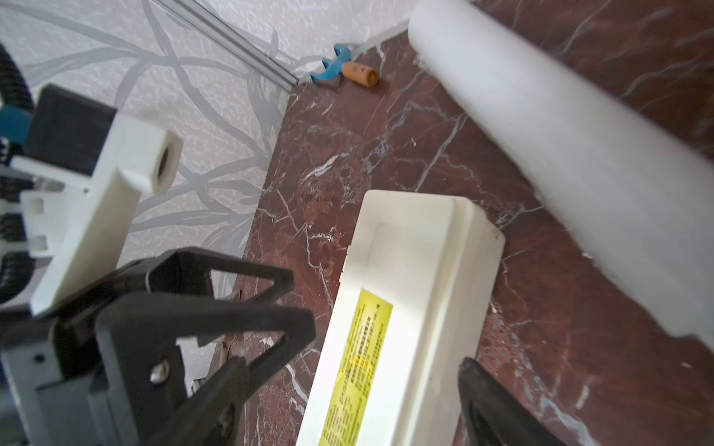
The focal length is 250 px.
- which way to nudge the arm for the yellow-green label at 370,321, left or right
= right
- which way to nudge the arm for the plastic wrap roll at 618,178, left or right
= right
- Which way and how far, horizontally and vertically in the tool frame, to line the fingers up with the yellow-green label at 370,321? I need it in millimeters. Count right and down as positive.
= (13, 38)
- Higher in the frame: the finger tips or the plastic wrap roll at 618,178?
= the plastic wrap roll at 618,178
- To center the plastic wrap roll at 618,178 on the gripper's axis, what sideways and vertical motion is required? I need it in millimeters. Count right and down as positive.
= (131, -52)
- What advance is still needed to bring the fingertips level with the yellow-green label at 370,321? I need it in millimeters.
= 58
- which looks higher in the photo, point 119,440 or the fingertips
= the fingertips
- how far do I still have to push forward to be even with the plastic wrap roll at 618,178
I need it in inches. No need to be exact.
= 2
